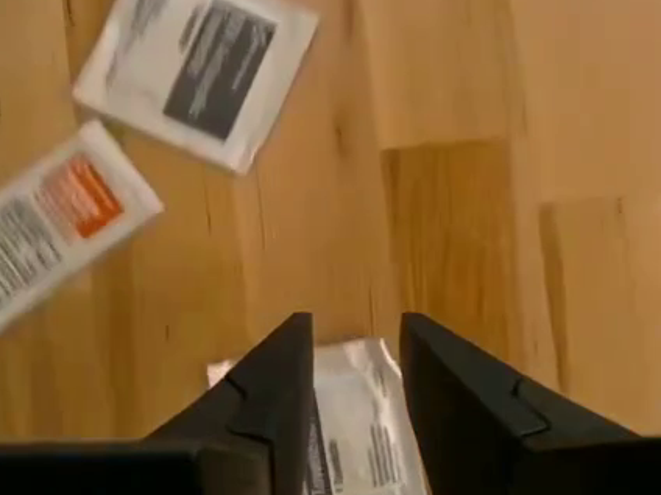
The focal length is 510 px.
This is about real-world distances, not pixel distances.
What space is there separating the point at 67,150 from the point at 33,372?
0.214 ft

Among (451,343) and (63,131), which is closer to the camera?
(451,343)

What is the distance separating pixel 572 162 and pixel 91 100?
0.464 feet

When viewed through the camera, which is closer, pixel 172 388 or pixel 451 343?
pixel 451 343

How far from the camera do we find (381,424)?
14.7 cm

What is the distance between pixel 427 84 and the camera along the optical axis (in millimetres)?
148

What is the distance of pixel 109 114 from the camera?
14.4 centimetres

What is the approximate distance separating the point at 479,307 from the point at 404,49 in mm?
78

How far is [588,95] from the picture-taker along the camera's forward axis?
15.0 cm

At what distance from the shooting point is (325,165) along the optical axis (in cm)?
14.7

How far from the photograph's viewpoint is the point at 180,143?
5.71 inches

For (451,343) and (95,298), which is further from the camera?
(95,298)

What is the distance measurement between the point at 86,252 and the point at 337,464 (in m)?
0.095

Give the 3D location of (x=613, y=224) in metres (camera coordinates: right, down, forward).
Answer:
(0.082, -0.007, 0.150)

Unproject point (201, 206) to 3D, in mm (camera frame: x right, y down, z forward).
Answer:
(-37, -12, 145)

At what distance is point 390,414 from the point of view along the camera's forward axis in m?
0.147

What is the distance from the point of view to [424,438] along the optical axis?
0.090 metres

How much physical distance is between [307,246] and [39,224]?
0.078 m

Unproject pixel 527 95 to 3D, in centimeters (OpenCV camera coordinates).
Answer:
(5.7, -4.4, 14.9)

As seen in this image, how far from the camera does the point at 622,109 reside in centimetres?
15.0

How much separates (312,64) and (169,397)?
105 mm
